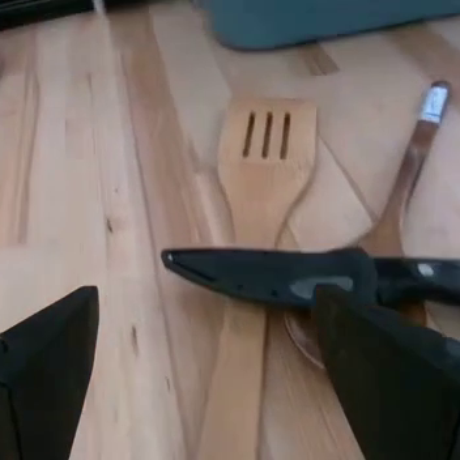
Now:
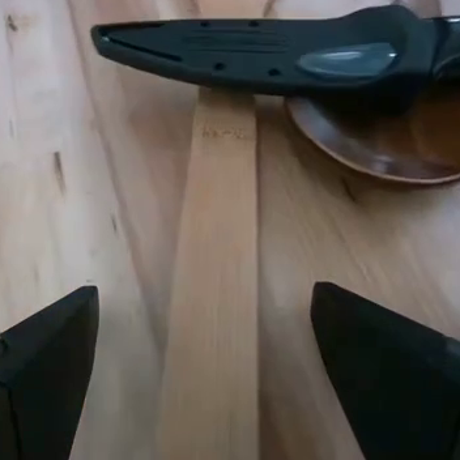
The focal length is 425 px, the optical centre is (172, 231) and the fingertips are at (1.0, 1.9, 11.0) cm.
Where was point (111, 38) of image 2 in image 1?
[175, 260]
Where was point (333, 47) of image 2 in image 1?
[315, 280]
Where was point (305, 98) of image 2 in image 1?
[297, 316]
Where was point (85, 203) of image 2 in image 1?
[150, 367]
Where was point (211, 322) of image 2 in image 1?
out of view
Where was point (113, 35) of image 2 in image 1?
[176, 258]
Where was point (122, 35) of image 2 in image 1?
[182, 259]
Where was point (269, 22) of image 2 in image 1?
[275, 254]
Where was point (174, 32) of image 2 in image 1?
[214, 263]
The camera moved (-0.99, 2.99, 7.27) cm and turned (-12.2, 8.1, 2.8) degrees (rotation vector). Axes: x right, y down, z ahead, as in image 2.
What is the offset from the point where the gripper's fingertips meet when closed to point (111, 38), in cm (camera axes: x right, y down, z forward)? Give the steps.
In image 1: (175, 260)
Lens distortion: small
Without the rotation = (175, 260) rotated by (12.2, -8.1, -2.8) degrees = (113, 170)
Disparity in y = 170 - 38 = 132 px
Pixels from centre = 170 - 231 = -61 px
Depth = (focal length · move down - pixels from centre · move ahead) / disparity = (425 · 2.99 - (-61) · 7.27) / 132 = (1270.75 - (-443.47)) / 132 = 1714.22 / 132 = 13.0 cm
Right of the camera = (x - centre x) · depth / focal length = (111 - 172) · 13.0 / 425 = -1.9 cm
Down from the camera = (y - centre y) · depth / focal length = (38 - 231) · 13.0 / 425 = -5.9 cm
From the fingertips = (right, down, depth) - fingertips = (-1.9, -5.9, 13.0) - (1.0, 1.9, 11.0) = (-2.9, -7.8, 2.0) cm
Would closing now pinch that exact spot? no
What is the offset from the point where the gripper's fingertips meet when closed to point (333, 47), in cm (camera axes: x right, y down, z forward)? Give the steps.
In image 1: (315, 280)
Lens distortion: small
Without the rotation = (315, 280) rotated by (12.2, -8.1, -2.8) degrees = (250, 184)
Disparity in y = 184 - 47 = 137 px
Pixels from centre = 184 - 231 = -47 px
Depth = (focal length · move down - pixels from centre · move ahead) / disparity = (425 · 2.99 - (-47) · 7.27) / 137 = (1270.75 - (-341.69)) / 137 = 1612.44 / 137 = 11.8 cm
Right of the camera = (x - centre x) · depth / focal length = (333 - 172) · 11.8 / 425 = 4.5 cm
Down from the camera = (y - centre y) · depth / focal length = (47 - 231) · 11.8 / 425 = -5.1 cm
From the fingertips = (right, down, depth) - fingertips = (4.5, -5.1, 11.8) - (1.0, 1.9, 11.0) = (3.5, -7.0, 0.8) cm
Would closing now pinch that exact spot? no
